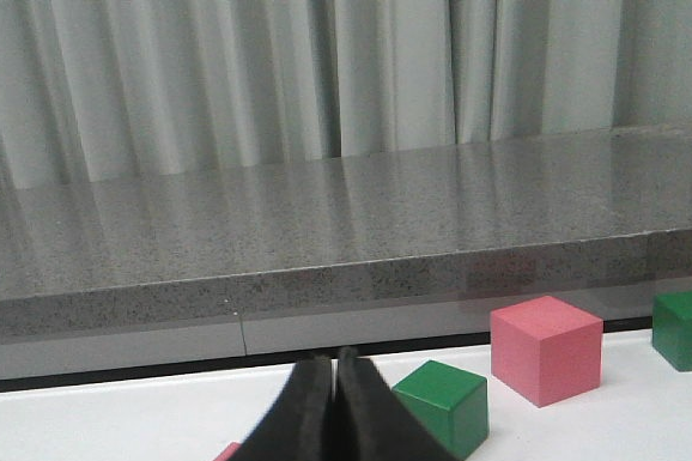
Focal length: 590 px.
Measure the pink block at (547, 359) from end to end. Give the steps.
Actual size ≈ 9.3 cm
Opposite edges: (547, 296), (547, 404)
Size in pixels = 404 - 296 = 108 px
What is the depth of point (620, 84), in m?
1.144
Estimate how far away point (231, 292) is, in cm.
54.9
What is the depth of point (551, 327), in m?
0.461
